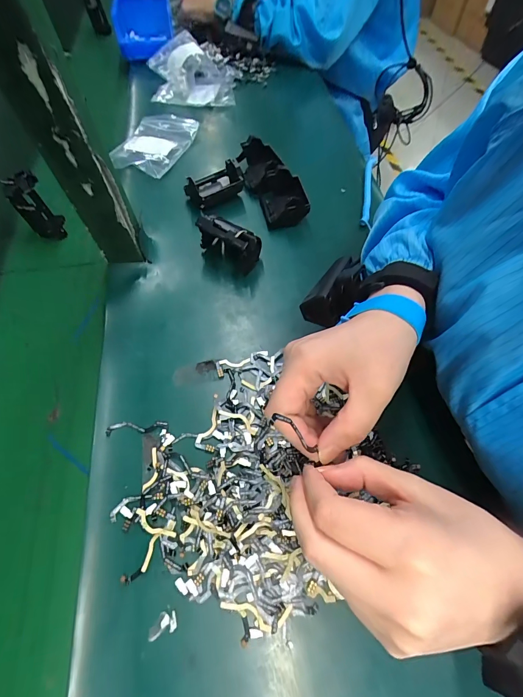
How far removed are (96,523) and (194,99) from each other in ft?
2.209

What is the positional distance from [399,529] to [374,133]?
1.092 metres

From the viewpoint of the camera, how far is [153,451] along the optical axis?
29.3cm

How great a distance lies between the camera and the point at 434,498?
17.9 centimetres

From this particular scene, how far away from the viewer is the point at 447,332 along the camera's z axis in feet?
0.775

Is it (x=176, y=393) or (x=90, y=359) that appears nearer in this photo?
(x=176, y=393)

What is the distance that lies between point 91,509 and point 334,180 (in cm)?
95.9

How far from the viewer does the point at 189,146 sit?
53.0 cm

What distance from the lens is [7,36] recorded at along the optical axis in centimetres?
21.7

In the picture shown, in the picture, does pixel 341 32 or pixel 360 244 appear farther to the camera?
pixel 341 32

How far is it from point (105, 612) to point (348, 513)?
7.90 inches

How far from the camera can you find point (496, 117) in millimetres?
204

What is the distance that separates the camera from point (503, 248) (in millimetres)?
210

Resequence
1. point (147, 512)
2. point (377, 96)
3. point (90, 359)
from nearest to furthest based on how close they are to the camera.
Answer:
point (147, 512) < point (90, 359) < point (377, 96)

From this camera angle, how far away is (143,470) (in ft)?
0.937

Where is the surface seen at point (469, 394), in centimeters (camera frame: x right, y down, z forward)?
(14.2, 3.1, 23.1)

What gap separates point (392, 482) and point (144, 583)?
7.61 inches

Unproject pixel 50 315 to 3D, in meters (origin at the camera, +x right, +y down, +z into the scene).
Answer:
(-0.245, -0.038, 0.393)

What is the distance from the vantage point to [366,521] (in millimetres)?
154

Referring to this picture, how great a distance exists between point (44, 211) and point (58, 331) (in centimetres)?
15.6

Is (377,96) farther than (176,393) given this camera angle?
Yes

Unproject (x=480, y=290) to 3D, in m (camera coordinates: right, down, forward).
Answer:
(0.138, -0.037, 0.214)

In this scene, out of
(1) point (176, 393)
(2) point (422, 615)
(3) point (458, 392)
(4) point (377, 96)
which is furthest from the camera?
(4) point (377, 96)
